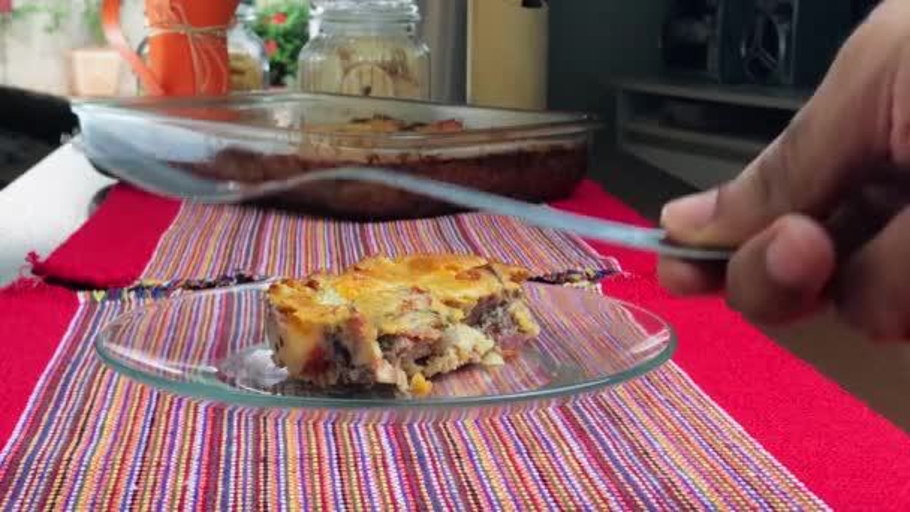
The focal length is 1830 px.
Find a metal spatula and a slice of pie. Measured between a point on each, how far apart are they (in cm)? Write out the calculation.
Metal spatula: at (392, 178), depth ~ 58.0 cm
Slice of pie: at (398, 321), depth ~ 61.6 cm
Difference across the image ~ 4.6 cm
Depth difference = 61.6 - 58.0 = 3.6 cm
Total distance = sqrt(difference across the image**2 + depth difference**2) = sqrt(4.6**2 + 3.6**2) = 5.8 cm
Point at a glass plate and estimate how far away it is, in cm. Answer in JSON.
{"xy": [249, 373], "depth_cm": 61.9}
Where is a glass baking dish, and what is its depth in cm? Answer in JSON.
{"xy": [334, 142], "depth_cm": 95.2}
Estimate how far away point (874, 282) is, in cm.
50.4
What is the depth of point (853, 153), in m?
0.54
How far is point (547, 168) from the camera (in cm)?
101.7
